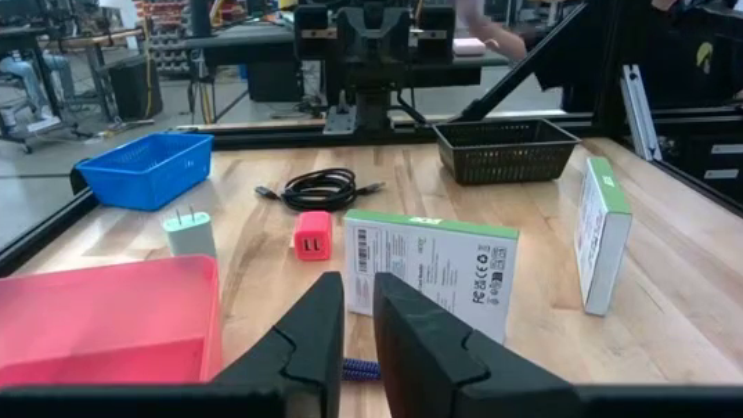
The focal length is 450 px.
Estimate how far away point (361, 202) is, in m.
0.56
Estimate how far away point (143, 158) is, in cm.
70.3
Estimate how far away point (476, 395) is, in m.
0.06
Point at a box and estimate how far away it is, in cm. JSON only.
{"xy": [605, 209], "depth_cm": 30.6}
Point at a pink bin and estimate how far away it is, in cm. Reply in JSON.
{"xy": [112, 324], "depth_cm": 36.8}
